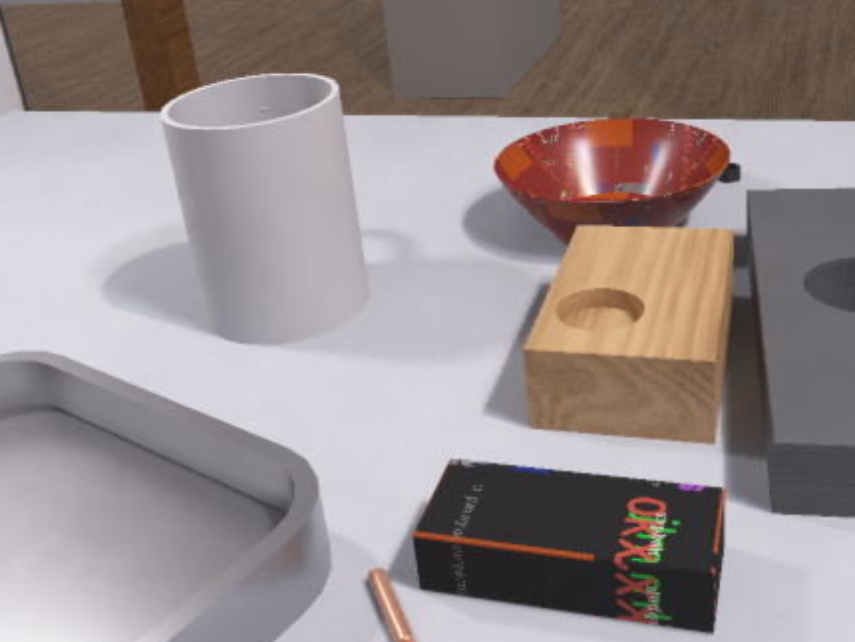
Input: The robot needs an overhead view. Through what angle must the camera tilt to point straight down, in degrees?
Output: 61
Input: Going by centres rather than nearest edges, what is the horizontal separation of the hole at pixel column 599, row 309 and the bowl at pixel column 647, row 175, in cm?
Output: 15.3
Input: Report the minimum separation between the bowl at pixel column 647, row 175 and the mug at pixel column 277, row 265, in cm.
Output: 7.4
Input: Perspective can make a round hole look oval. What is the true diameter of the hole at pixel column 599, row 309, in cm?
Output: 3.3
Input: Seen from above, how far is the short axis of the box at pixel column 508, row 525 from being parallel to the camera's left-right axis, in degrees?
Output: 68
